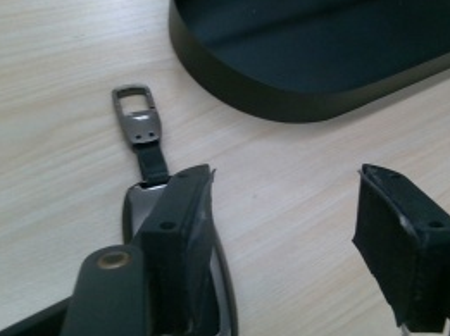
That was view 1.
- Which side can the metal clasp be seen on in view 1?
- left
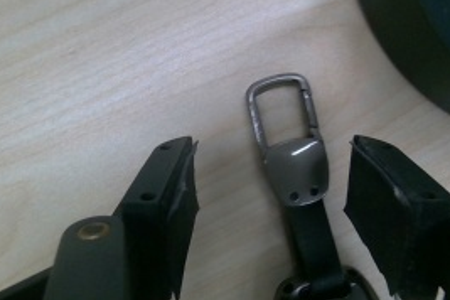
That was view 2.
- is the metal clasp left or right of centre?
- right
